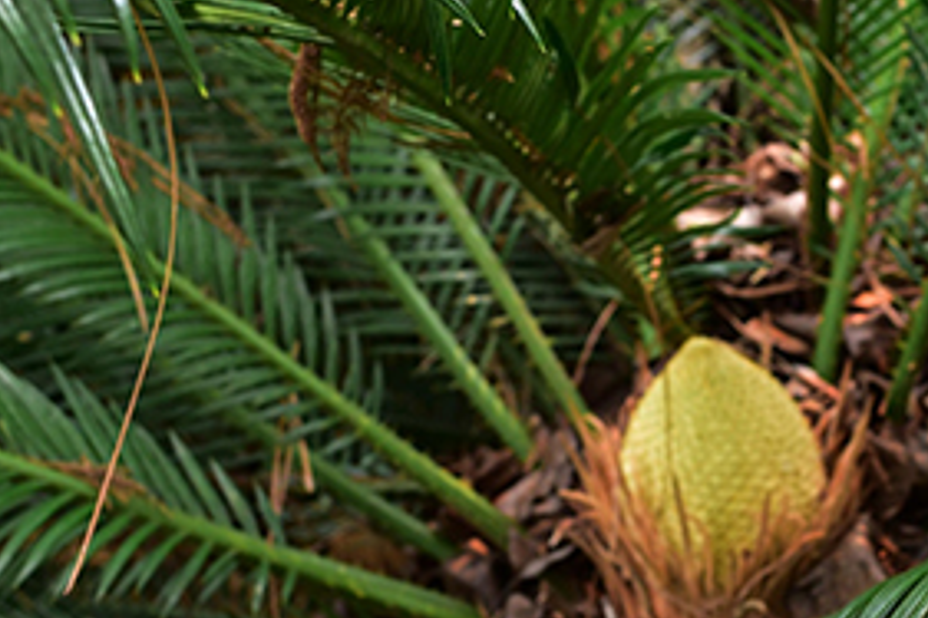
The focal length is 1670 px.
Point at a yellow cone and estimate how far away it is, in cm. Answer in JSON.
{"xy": [721, 461], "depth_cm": 149.4}
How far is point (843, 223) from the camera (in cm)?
176.1
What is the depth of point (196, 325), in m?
1.679
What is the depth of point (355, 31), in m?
1.147
